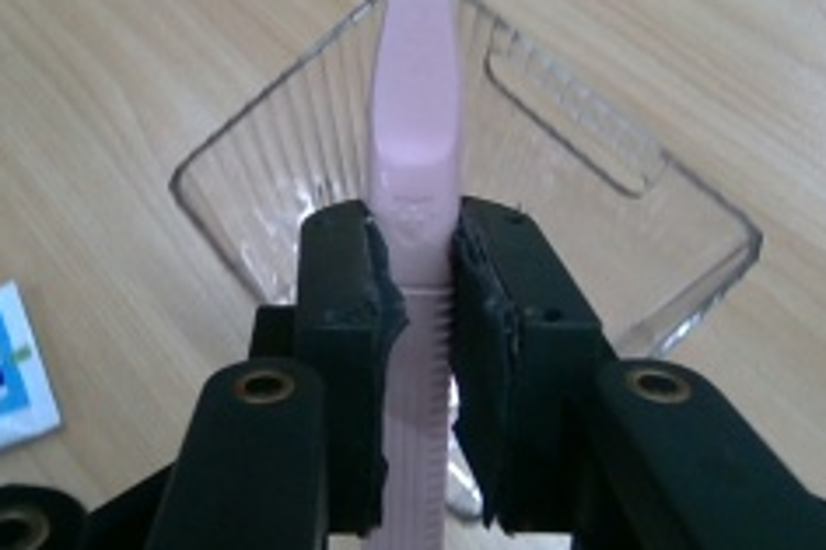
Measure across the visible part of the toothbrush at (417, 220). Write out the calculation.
Real size: about 1.0 cm
Endpoints: (375, 220), (455, 221)
Size in the image = sqrt((455 - 375)^2 + (221 - 220)^2) = 80 px
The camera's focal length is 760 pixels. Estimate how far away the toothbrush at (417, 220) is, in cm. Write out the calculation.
Distance = focal length * real size / size in the image = 760 * 1.0 / 80 = 9.5 cm
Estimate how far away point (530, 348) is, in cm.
7.6
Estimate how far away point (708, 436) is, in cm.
6.3
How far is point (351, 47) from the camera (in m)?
0.20
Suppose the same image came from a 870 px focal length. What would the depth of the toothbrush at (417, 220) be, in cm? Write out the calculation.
Distance = focal length * real size / size in the image = 870 * 1.0 / 80 = 10.9 cm
